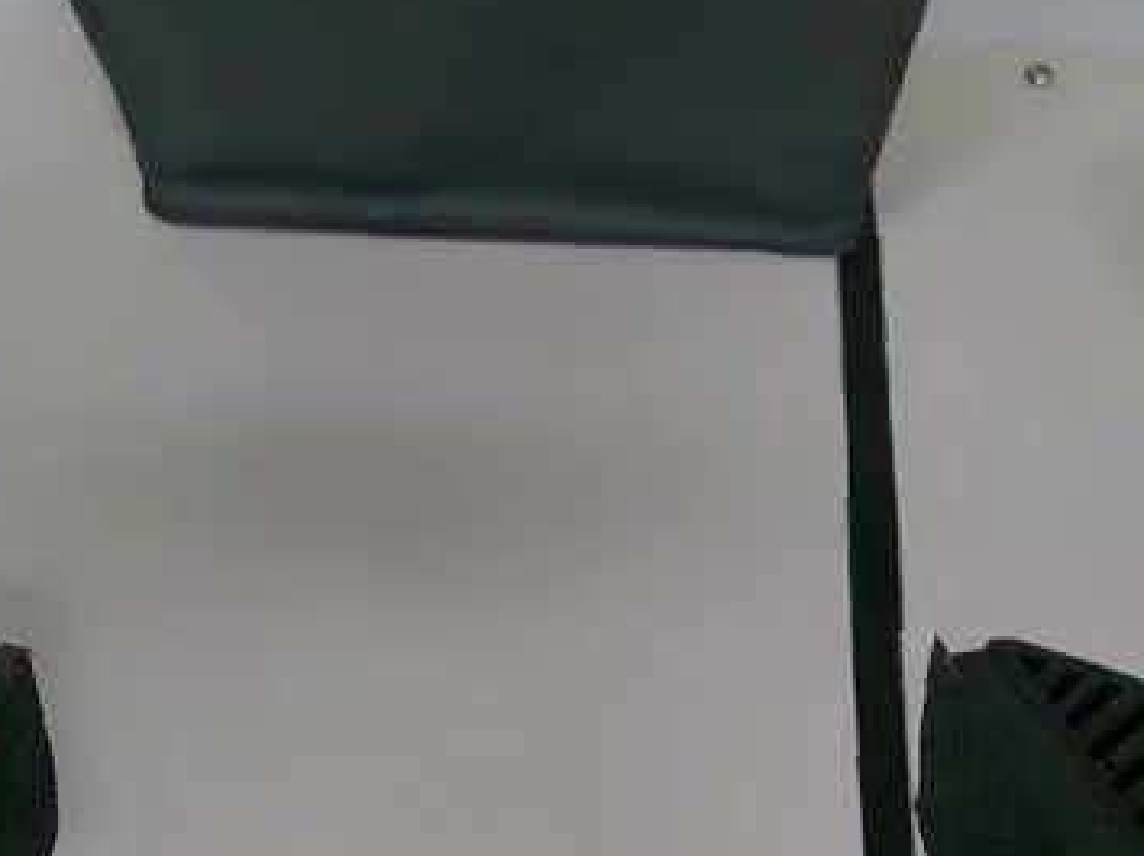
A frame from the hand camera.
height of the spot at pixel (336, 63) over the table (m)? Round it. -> ~0.08 m.
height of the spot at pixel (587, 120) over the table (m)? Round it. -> ~0.06 m.
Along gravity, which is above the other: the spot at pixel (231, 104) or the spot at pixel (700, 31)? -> The spot at pixel (700, 31).
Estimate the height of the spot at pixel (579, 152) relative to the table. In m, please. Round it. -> ~0.04 m.
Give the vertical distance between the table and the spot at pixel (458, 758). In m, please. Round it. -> ~0.00 m.
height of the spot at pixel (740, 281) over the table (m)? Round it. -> ~0.00 m.
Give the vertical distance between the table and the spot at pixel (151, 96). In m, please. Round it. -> ~0.06 m.
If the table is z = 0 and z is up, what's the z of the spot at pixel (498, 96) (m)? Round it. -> ~0.07 m.
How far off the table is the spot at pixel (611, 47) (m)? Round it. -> ~0.10 m.
